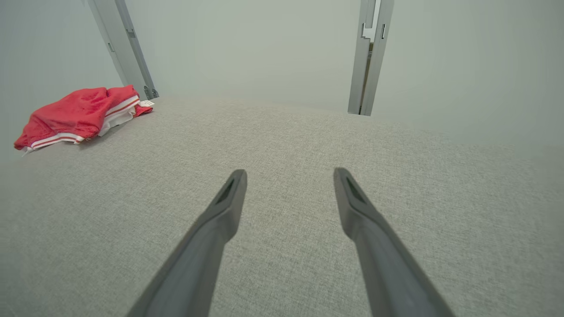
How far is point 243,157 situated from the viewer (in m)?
0.305

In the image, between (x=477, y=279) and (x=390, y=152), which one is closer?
(x=477, y=279)

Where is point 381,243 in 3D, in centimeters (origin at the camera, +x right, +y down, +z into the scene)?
(3.2, 2.7, 6.9)

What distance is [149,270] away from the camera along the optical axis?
19.2cm

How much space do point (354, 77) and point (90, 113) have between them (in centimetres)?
66.7

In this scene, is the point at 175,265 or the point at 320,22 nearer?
the point at 175,265

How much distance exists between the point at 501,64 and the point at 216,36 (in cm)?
87.0

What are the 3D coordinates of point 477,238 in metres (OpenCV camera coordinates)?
(0.177, 0.073, 0.189)

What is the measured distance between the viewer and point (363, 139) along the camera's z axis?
0.331 metres

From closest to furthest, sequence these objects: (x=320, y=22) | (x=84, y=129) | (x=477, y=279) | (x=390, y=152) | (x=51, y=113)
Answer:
(x=477, y=279), (x=390, y=152), (x=84, y=129), (x=51, y=113), (x=320, y=22)

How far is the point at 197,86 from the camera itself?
0.990m

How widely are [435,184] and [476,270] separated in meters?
0.100

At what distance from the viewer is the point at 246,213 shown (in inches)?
8.92

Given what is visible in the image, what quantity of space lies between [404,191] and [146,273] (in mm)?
270

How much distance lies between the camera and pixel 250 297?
16.8 centimetres

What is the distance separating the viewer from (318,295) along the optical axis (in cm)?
16.4

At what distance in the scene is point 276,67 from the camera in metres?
0.770

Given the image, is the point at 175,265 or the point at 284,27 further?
the point at 284,27

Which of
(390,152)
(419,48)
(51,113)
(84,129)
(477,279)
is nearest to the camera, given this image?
(477,279)

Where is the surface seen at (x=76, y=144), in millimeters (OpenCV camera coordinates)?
(-374, -25, 384)

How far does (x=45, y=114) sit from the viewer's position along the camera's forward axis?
39.8cm

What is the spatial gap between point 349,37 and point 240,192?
676 mm

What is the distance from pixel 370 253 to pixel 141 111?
0.537 metres
